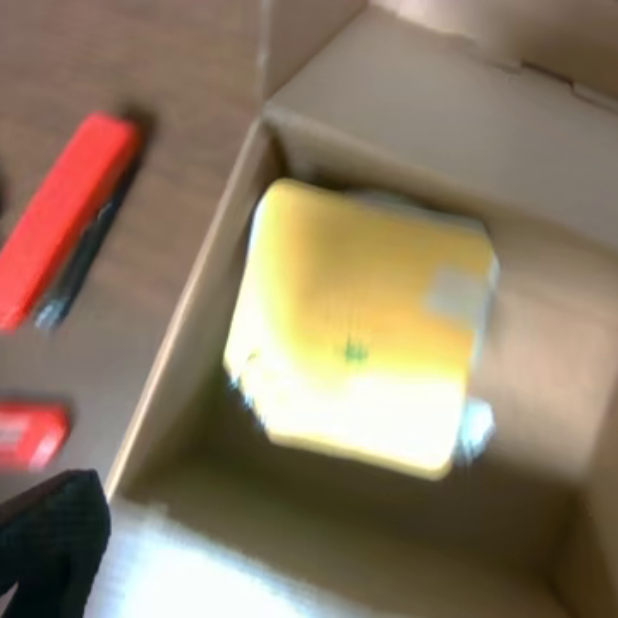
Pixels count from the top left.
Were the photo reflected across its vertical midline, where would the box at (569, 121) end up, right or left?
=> Left.
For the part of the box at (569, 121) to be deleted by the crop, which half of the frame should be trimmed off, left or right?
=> Right.
